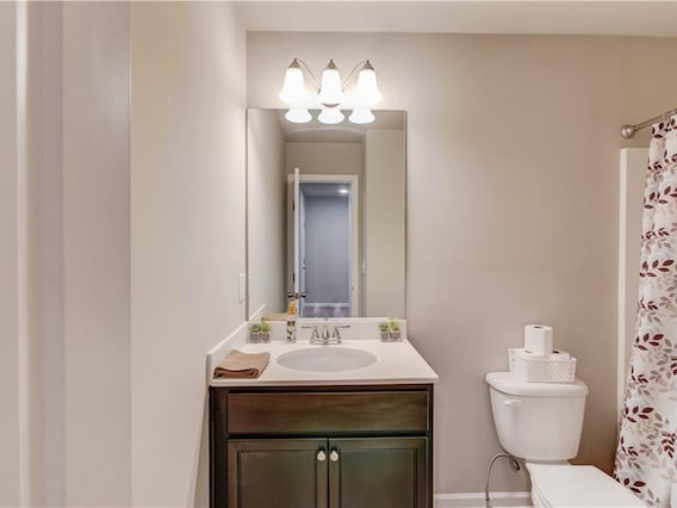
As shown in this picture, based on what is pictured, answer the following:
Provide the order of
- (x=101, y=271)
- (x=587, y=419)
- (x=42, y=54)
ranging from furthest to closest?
(x=587, y=419) > (x=101, y=271) > (x=42, y=54)

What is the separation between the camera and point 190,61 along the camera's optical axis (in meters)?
1.15

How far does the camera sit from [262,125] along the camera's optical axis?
199 cm

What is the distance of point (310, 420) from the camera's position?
4.71ft

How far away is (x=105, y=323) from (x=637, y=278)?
2364mm

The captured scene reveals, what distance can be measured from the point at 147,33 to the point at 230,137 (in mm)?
799

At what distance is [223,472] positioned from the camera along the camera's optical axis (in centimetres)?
142

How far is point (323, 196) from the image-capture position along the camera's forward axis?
203 centimetres

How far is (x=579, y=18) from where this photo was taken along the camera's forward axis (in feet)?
6.01

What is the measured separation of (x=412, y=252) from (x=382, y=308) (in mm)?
337

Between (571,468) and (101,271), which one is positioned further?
(571,468)

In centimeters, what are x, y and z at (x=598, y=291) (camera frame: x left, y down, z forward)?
(-138, 20, 199)

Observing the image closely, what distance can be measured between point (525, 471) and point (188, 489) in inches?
65.7

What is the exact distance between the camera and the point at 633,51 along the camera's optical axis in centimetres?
198

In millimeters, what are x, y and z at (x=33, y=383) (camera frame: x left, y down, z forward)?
(251, 107, 318)

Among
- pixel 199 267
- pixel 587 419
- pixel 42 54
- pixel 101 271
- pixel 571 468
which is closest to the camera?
pixel 42 54

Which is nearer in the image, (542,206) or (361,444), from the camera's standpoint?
(361,444)

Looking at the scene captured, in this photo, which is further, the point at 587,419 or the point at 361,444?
the point at 587,419

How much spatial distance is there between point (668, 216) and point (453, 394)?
1.29 metres

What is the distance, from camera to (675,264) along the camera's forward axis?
170 centimetres

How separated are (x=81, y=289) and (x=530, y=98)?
7.26 feet

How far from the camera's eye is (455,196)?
1.98m

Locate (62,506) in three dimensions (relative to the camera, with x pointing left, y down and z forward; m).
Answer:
(0.24, 0.22, 0.34)
